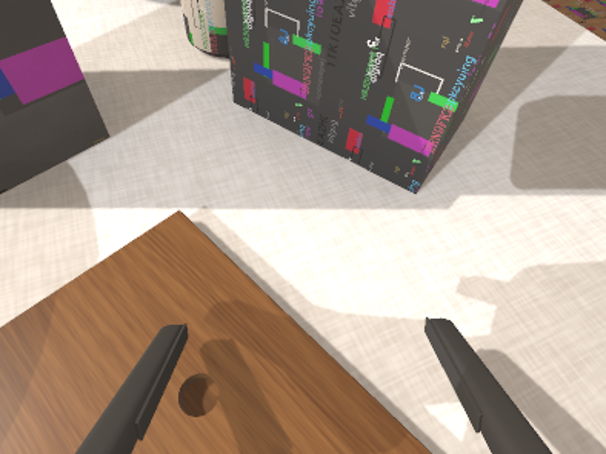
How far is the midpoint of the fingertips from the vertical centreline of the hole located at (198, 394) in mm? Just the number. 36
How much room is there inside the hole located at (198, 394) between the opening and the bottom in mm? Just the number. 7
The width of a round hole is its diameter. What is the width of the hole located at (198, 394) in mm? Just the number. 12
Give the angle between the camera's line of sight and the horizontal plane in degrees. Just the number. 55
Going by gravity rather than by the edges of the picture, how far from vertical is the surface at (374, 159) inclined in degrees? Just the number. 0
